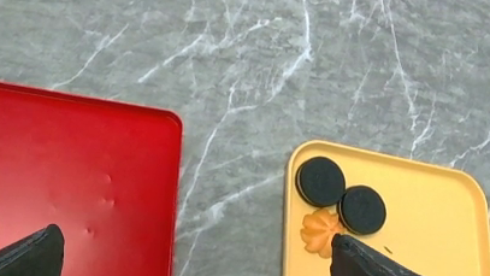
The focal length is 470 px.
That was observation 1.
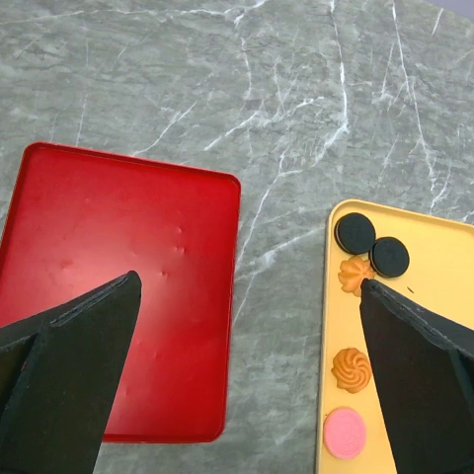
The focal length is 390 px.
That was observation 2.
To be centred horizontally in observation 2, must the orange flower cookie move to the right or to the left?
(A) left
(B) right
(A)
